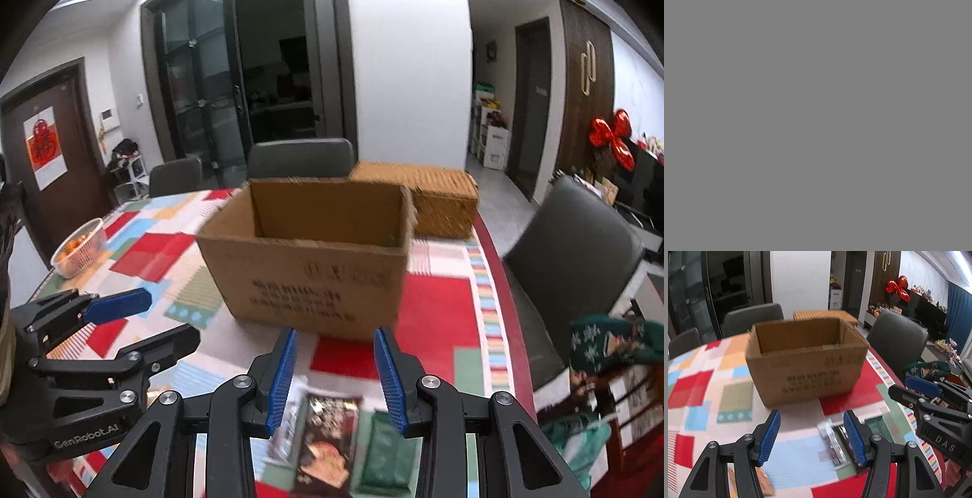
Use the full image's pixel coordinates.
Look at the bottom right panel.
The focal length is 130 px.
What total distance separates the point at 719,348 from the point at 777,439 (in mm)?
528

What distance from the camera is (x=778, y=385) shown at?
0.244 meters

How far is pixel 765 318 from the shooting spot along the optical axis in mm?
643

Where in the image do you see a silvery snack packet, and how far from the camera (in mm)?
[832, 444], 224 mm

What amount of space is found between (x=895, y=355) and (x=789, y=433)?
2.303ft

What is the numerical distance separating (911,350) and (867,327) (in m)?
2.077

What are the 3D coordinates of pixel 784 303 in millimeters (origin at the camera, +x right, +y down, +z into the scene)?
(-356, -737, 1168)

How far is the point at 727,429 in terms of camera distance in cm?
22.9

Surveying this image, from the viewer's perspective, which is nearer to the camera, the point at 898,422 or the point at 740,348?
the point at 898,422

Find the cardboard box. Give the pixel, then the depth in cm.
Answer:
(807,365), 22.6 cm

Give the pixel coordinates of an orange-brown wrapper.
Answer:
(766,483)

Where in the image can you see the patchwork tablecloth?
(697,388)

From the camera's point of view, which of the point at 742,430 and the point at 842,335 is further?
the point at 842,335

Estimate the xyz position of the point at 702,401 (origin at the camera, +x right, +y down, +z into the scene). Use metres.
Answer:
(-0.359, 0.079, 0.267)

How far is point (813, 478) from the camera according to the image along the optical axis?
18.3cm

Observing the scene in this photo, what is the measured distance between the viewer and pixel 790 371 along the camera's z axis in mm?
227

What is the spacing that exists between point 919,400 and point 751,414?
0.319 m

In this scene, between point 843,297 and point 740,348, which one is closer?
point 740,348

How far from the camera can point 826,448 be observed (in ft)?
0.757

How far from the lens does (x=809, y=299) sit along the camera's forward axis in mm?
1215

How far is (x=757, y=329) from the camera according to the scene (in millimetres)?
285
